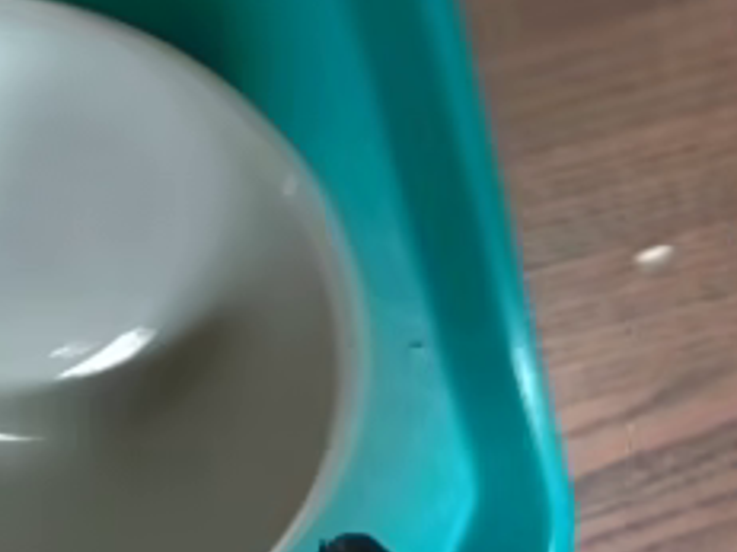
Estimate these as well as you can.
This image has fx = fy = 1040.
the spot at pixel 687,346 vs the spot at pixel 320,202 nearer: the spot at pixel 320,202
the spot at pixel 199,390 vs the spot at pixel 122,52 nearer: the spot at pixel 122,52
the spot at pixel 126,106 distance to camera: 177 millimetres
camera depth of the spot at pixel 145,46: 175 millimetres
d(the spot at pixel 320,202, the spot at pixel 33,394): 65 millimetres
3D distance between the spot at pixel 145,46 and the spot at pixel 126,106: 11 millimetres
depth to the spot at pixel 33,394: 190 millimetres
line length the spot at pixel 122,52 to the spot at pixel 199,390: 67 millimetres
